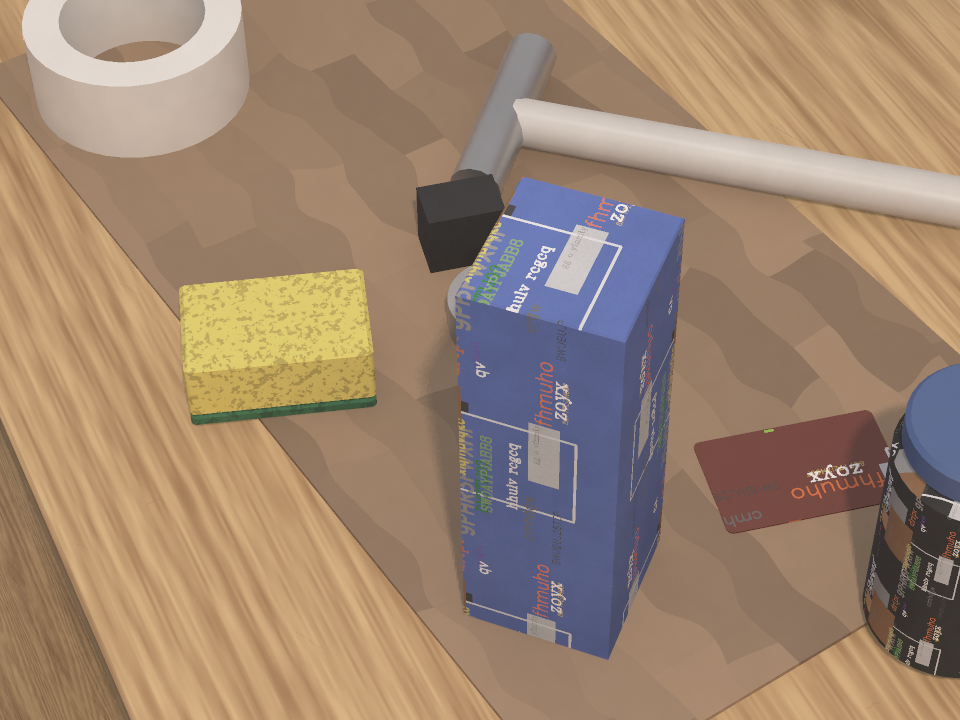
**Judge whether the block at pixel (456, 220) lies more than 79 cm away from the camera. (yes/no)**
Yes.

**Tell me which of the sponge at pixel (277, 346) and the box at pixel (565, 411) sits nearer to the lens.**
The box.

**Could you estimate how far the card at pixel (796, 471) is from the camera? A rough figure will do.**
101 cm.

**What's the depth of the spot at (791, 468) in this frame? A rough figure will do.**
101 cm.

